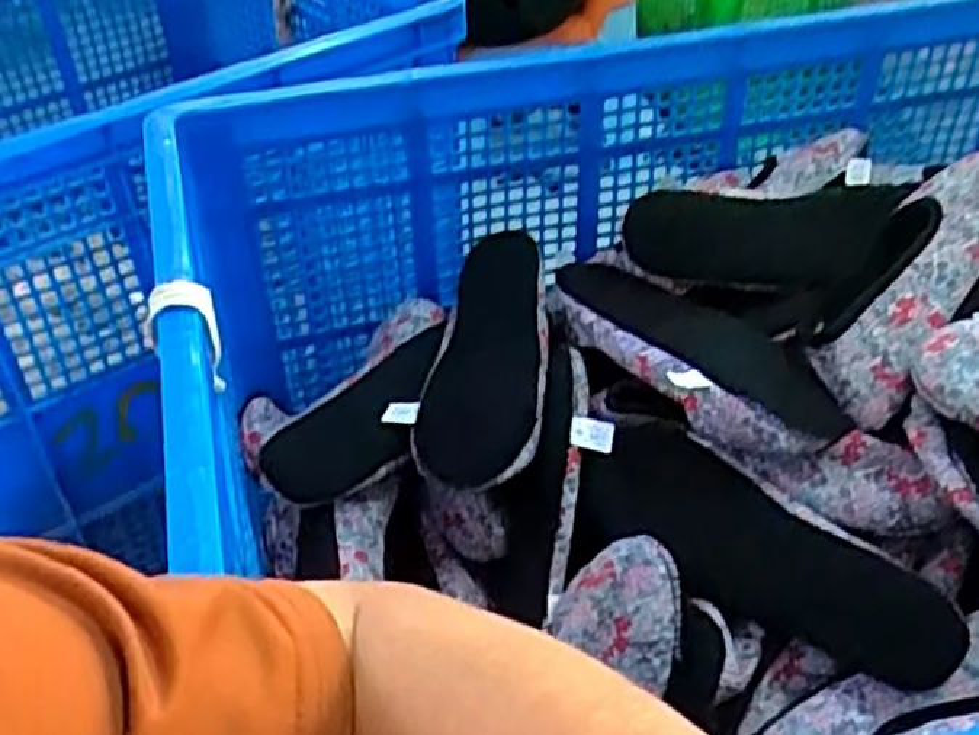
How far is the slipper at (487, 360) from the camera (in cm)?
81.7
